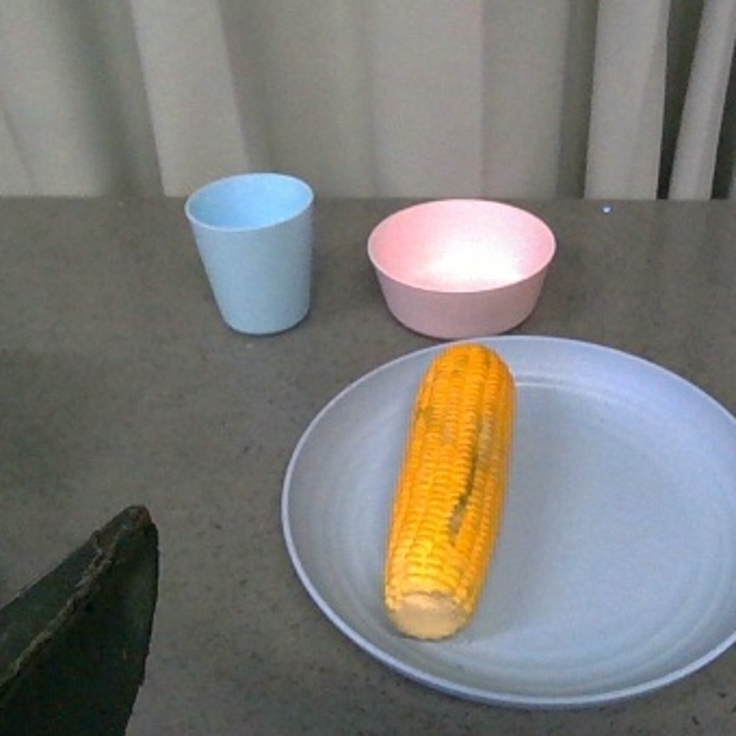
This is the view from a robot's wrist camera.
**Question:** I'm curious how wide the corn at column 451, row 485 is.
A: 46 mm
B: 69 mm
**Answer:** A: 46 mm

